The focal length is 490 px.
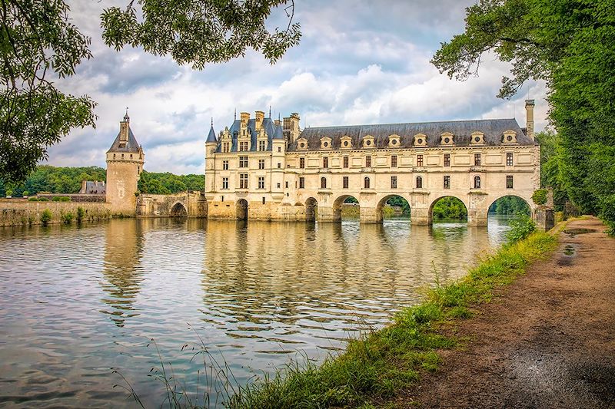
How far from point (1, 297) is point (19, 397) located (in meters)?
7.01

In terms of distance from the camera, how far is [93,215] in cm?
5428

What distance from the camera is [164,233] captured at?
37.0 meters

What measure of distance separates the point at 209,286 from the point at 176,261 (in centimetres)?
628

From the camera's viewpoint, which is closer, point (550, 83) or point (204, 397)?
point (204, 397)

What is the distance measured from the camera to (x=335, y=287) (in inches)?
562

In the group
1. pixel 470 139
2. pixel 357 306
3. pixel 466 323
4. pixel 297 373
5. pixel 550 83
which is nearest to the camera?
pixel 297 373

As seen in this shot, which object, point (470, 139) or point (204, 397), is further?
point (470, 139)

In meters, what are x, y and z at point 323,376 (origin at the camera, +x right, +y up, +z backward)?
(0.18, -1.94, -5.53)

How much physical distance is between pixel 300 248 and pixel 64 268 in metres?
12.0

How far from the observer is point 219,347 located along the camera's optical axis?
28.2 feet

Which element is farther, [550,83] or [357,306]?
[550,83]

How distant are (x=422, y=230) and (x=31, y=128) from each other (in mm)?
37749

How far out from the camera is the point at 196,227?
151 feet

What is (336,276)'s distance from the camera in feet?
53.4

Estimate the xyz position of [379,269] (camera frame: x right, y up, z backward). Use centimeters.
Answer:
(263, -239, -1797)

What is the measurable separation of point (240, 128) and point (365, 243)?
34106 mm

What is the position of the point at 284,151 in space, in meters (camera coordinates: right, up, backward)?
(-2.59, 6.07, -56.12)

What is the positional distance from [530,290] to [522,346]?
14.2 feet

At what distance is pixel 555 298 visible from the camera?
9.78 meters

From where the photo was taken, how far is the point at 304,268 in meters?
18.1

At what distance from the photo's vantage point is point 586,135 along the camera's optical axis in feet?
79.4

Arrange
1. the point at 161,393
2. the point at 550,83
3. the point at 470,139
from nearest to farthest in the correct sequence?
the point at 161,393 → the point at 550,83 → the point at 470,139
